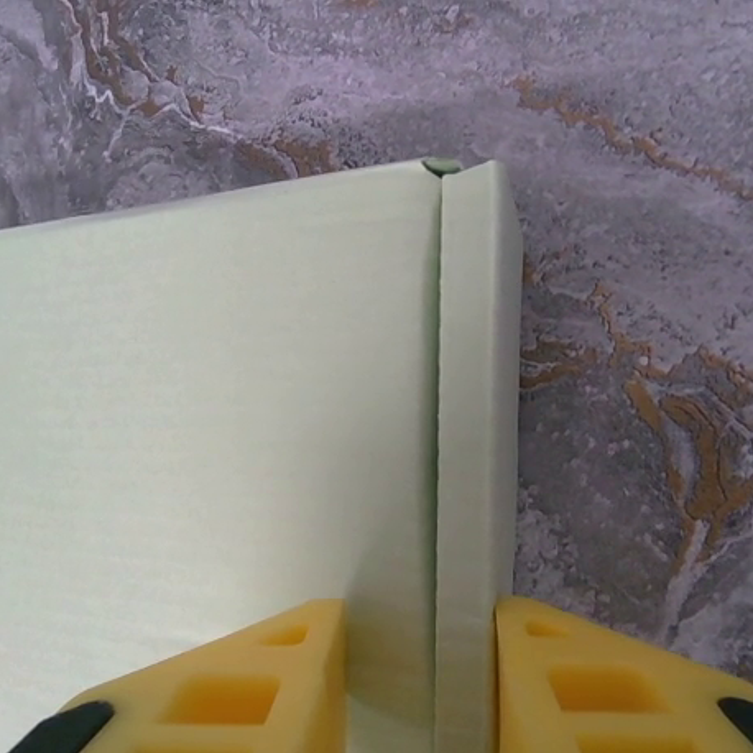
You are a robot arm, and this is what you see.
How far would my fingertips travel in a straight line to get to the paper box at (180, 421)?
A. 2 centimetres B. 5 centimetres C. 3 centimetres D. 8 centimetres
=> B
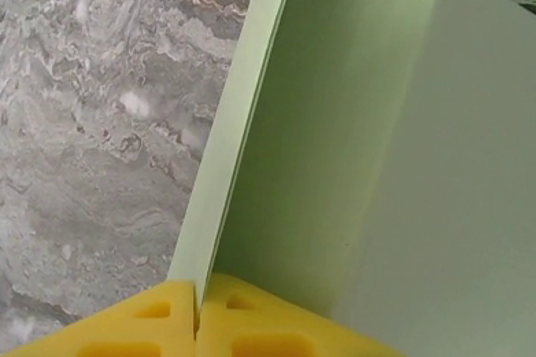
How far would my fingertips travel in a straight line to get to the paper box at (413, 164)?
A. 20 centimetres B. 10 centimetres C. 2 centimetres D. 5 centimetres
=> D
